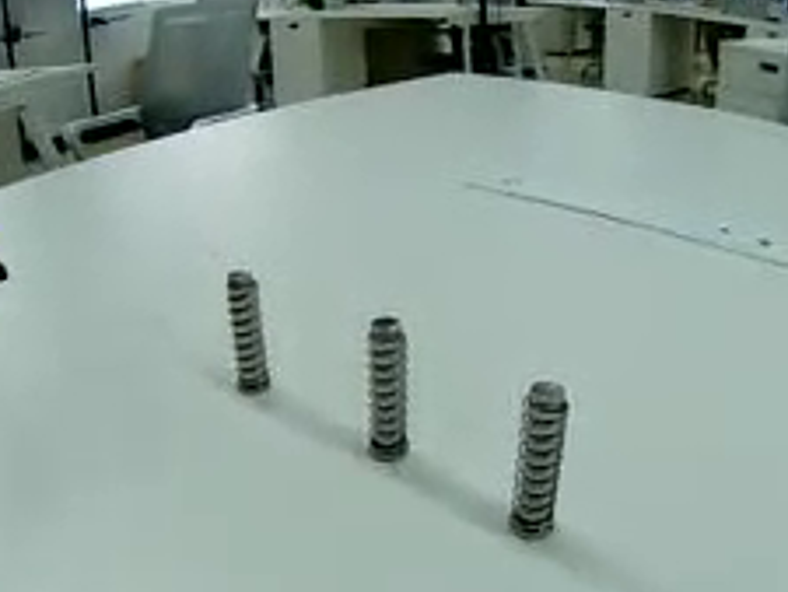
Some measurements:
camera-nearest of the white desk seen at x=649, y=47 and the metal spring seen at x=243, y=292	The metal spring.
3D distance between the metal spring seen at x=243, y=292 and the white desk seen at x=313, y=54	3.87 m.
